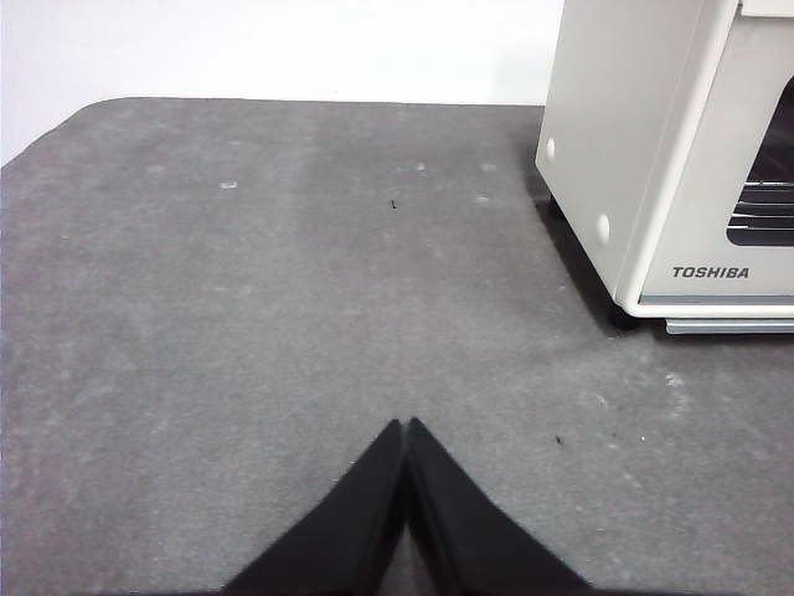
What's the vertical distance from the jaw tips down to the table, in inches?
I'd estimate 4.4in.
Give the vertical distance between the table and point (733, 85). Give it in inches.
It's 5.8in up.
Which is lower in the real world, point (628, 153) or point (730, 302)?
Point (730, 302) is lower.
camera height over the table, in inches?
The camera is at 8.2in.
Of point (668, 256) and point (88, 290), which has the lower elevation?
It's point (88, 290).
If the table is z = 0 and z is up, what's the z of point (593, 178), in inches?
Its height is 2.9in.
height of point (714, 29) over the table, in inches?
It's 6.7in up.
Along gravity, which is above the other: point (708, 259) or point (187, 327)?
Point (708, 259) is higher.
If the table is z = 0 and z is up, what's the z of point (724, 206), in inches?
Its height is 3.6in.
